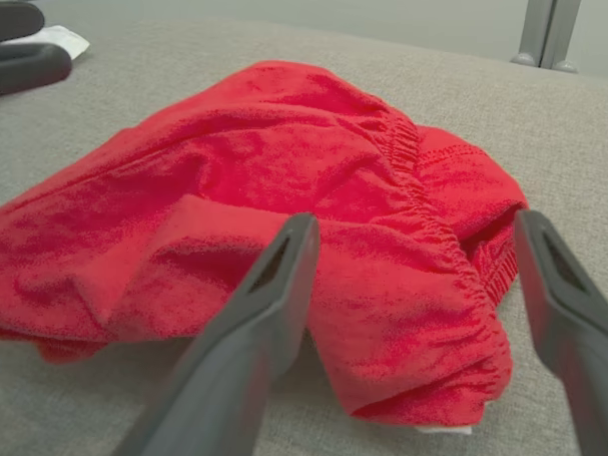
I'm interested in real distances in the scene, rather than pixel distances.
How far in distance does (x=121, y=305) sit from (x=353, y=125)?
101 millimetres

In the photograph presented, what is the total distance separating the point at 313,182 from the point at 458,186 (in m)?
0.066

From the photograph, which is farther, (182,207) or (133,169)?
(133,169)

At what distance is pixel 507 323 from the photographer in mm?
207

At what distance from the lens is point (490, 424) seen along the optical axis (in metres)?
0.181

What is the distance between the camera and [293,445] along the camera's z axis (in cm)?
18.9

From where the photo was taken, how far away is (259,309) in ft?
0.281

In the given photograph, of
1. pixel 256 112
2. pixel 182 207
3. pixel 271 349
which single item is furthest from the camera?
pixel 256 112

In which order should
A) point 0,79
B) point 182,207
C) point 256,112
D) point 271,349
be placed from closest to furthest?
point 271,349
point 0,79
point 182,207
point 256,112

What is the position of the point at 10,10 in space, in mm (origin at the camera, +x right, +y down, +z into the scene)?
(-96, -72, 174)

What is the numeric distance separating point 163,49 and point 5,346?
0.283 m

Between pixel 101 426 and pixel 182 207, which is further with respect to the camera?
pixel 101 426

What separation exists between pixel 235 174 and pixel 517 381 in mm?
135

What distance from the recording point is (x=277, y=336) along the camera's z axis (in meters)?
0.087

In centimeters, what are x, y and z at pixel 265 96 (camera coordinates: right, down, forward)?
(-1.5, -5.4, 20.6)

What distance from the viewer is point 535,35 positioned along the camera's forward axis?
2.237ft

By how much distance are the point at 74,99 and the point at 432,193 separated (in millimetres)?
286

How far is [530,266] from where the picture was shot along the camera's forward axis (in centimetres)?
9.0

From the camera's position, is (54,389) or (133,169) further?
(54,389)

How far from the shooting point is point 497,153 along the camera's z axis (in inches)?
11.37

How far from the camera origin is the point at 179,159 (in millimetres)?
183

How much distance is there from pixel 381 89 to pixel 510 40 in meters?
0.469

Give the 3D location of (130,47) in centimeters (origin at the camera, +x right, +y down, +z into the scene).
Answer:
(-14.7, -15.5, 44.4)
